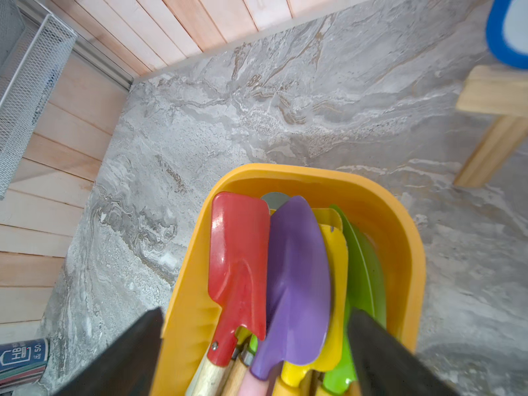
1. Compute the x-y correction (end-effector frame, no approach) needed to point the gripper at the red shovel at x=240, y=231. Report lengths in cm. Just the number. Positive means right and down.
-1.2, -0.5
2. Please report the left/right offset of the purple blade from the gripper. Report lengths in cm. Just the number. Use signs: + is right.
+1.8
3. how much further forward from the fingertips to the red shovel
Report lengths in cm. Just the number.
5.4
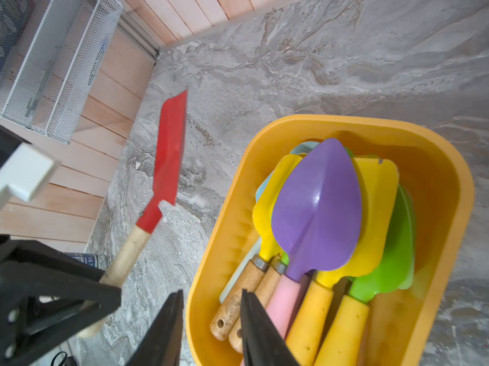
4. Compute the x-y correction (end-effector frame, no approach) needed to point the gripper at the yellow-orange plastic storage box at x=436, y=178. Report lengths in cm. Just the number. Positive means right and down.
+15.9, -2.5
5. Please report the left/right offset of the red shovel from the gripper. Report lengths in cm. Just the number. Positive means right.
-7.6
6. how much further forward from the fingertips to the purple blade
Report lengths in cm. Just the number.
8.8
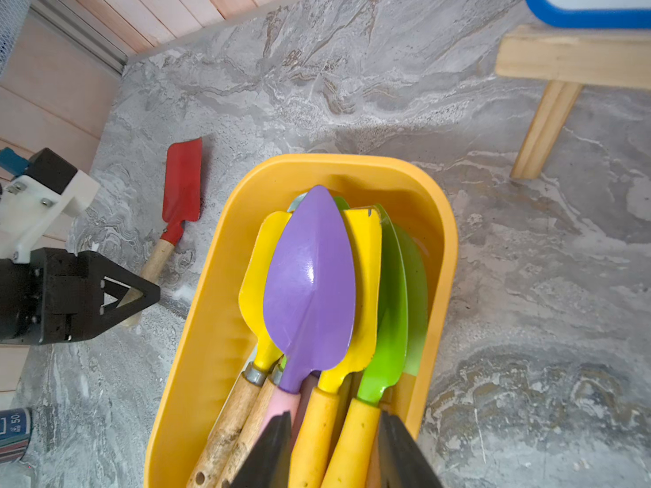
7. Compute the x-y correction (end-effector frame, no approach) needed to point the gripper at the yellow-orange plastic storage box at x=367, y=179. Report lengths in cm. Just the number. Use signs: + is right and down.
+1.7, -4.9
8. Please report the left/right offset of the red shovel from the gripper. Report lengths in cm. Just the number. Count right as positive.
-18.2
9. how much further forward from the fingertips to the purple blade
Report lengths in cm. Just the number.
8.5
